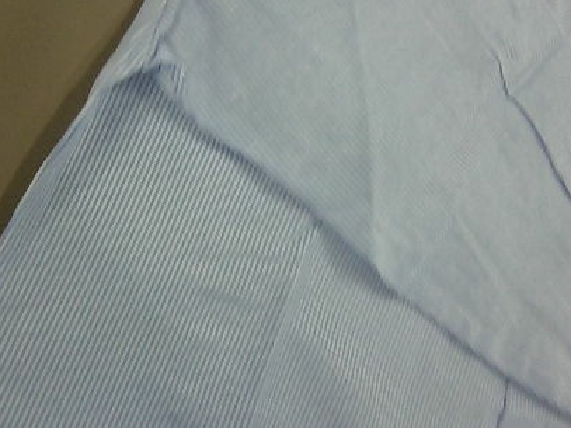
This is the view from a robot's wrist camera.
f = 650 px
Input: If you measured from the camera, would the surface at (385,155) or the surface at (14,16) be closer?
Output: surface at (14,16)
Input: How far from the camera would you say the surface at (350,202) is? In centimetres, please. Just the number.
Output: 32.6
Input: how about the surface at (481,315), is it farther than 20 cm from the camera
Output: yes
Input: i need the depth for the surface at (68,68)
In centimetres, please. Just the number.
Output: 27.1
Input: distance from camera to the surface at (18,315)? In centimetres, please. Just the number.
Output: 26.1
Input: What's the depth of the surface at (94,334) in this frame? In centimetres, please. Just the number.
Output: 27.3
Input: The surface at (14,16) to the surface at (94,334), how far? In centimetres, please. Just the number.
Output: 13.9
